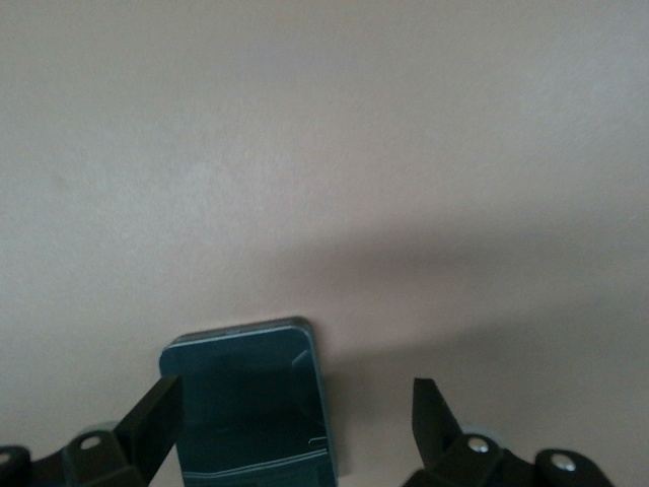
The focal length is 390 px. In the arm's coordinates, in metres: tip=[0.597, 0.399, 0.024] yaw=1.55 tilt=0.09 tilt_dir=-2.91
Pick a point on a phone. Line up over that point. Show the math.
Phone: pixel (255, 401)
Spot straight below the gripper: (304, 373)
Gap right in the image: about -0.024 m
Gap up in the image: about -0.012 m
Image right, in the arm's axes = (cos(yaw), sin(yaw)) = (cos(1.55), sin(1.55)) = (0.021, 1.000)
Image up, in the arm's axes = (-sin(yaw), cos(yaw)) = (-1.000, 0.021)
Move = gap right * image right + gap up * image up = -0.024 * (0.021, 1.000) + (-0.012) * (-1.000, 0.021) = (0.011, -0.024) m
Target = tip + move = (0.597, 0.399) + (0.011, -0.024) = (0.608, 0.375) m
Distance to move = sqrt(0.011^2 + (-0.024)^2) = 0.026 m
Lined up to begin with (within 0.02 m)? 0.026 >= 0.02, so no
